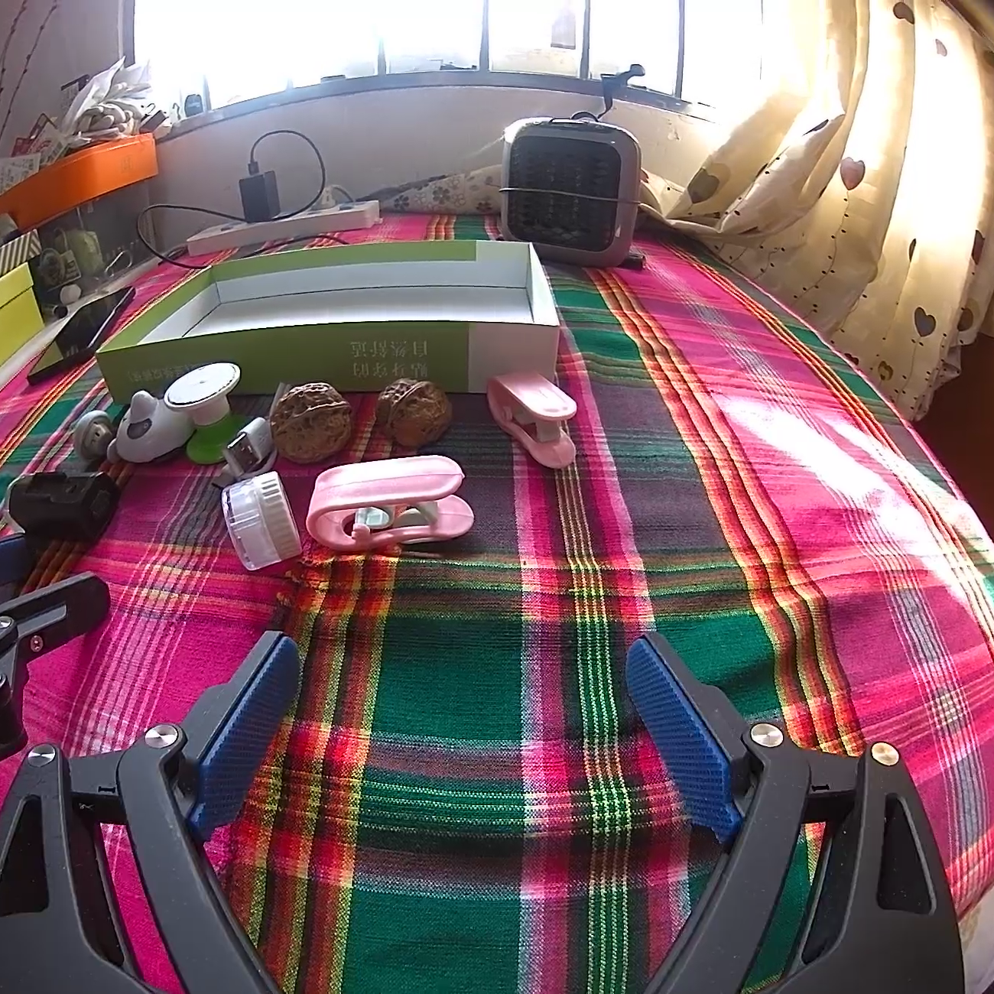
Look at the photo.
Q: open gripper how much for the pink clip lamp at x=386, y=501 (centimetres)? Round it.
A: Close to 3 cm.
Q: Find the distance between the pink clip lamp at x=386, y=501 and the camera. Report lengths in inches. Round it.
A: Roughly 5 in.
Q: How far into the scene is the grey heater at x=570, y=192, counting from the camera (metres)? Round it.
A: I'd estimate 0.31 m.
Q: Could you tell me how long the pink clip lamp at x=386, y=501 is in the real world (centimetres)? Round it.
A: Somewhere around 4 cm.
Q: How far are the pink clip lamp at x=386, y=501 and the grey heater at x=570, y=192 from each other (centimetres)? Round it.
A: It's about 34 cm.
